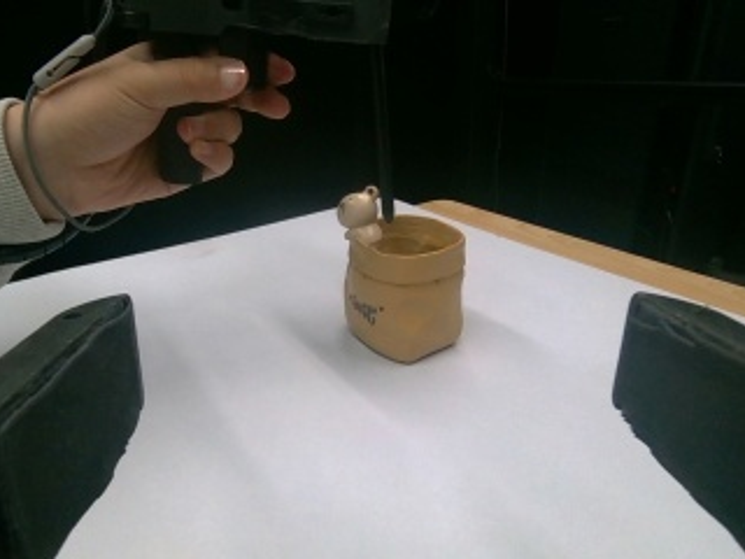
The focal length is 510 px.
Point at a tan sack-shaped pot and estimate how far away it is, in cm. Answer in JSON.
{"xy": [403, 280], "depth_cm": 30.5}
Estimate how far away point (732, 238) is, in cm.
176.9
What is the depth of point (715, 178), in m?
1.308
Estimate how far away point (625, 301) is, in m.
0.390
